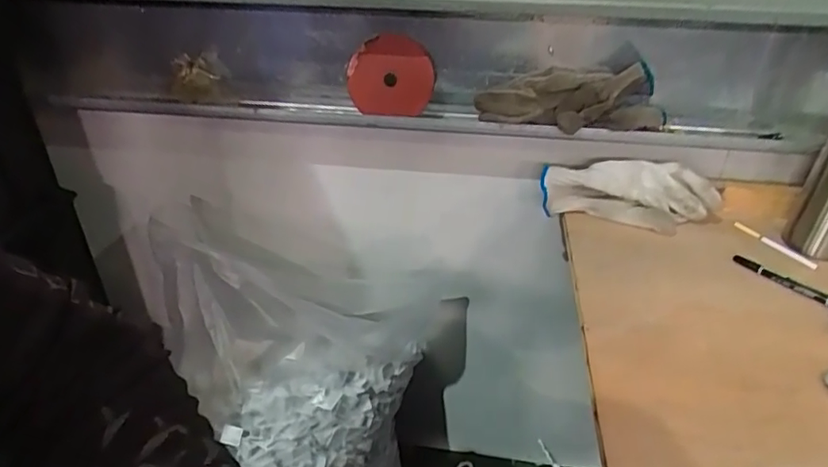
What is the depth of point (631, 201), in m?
0.646
